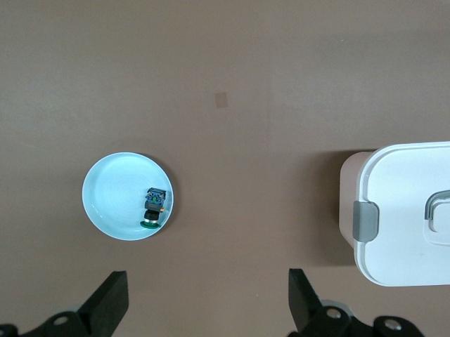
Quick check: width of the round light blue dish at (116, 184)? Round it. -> I'd put it at 18 centimeters.
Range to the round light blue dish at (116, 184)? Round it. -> Maybe 56 centimeters.
